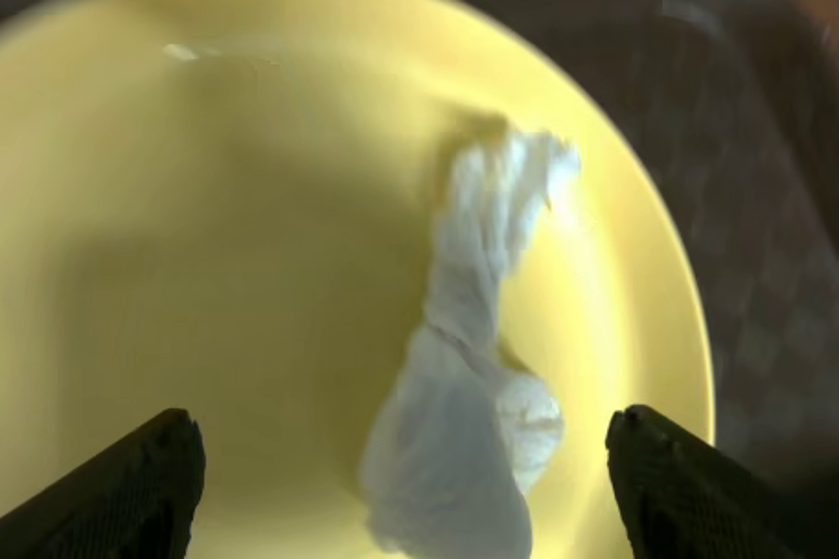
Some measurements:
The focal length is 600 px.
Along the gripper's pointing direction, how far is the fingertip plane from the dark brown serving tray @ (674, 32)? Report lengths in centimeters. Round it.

13 cm

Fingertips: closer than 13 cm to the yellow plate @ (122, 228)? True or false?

True

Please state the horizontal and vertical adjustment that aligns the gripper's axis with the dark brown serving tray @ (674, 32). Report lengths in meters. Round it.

Right: 0.09 m, up: 0.04 m

